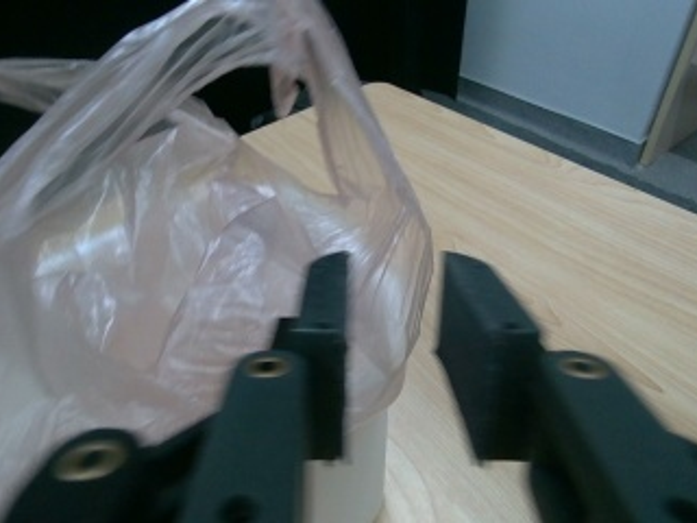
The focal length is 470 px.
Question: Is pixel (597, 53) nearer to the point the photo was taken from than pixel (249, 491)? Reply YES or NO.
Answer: NO

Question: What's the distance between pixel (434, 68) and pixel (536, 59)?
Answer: 34 centimetres

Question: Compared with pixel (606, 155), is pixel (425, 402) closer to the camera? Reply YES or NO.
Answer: YES

